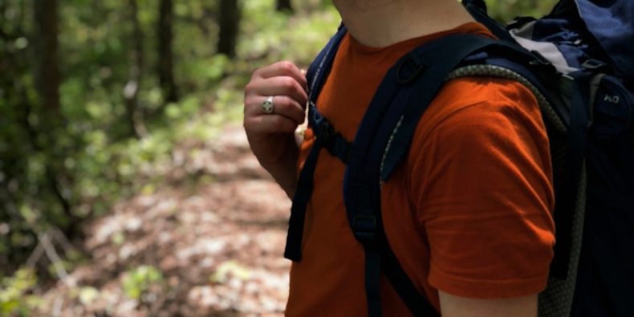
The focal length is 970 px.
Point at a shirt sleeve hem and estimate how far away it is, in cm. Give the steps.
Pixel: (487, 286)
Edge pixels: (429, 283), (545, 287)
Apparent size = sqrt((545 - 429)^2 + (287 - 283)^2) = 116 px
True size: about 13.5 cm
Depth = focal length * true size / apparent size = 970 * 13.5 / 116 = 112.9 cm
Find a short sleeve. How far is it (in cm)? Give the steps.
Pixel: (485, 191)
Edge pixels: (477, 80), (492, 297)
Apparent size = sqrt((492 - 477)^2 + (297 - 80)^2) = 218 px
True size: about 25.2 cm
Depth = focal length * true size / apparent size = 970 * 25.2 / 218 = 112.1 cm
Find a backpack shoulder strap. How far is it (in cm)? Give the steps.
Pixel: (311, 160)
Edge pixels: (292, 259), (342, 23)
Apparent size = sqrt((342 - 292)^2 + (259 - 23)^2) = 241 px
True size: about 34.4 cm
Depth = focal length * true size / apparent size = 970 * 34.4 / 241 = 138.5 cm
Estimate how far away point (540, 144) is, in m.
1.159
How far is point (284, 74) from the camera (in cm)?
150.1
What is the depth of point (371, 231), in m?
1.220
